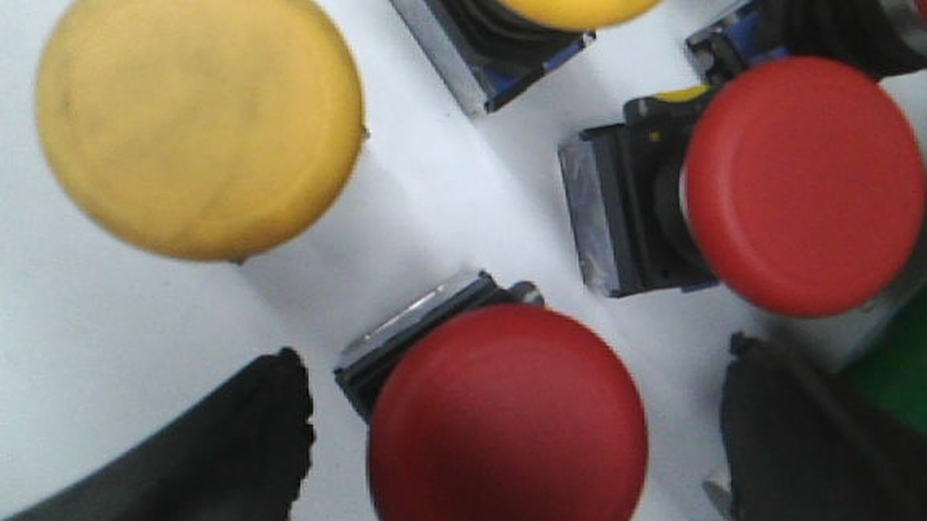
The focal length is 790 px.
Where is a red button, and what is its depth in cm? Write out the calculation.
Position in the image: (508, 441)
Edges: (368, 452), (646, 452)
Span in pixels = 646 − 368 = 278 px
Real span ≈ 3.8 cm
Depth = focal length × real span ÷ span in pixels = 790 × 3.8 ÷ 278 = 10.8 cm
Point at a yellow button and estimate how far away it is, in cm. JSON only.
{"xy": [201, 111], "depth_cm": 9.8}
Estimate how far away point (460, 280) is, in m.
0.168
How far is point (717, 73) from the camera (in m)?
0.188
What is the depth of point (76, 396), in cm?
16.1
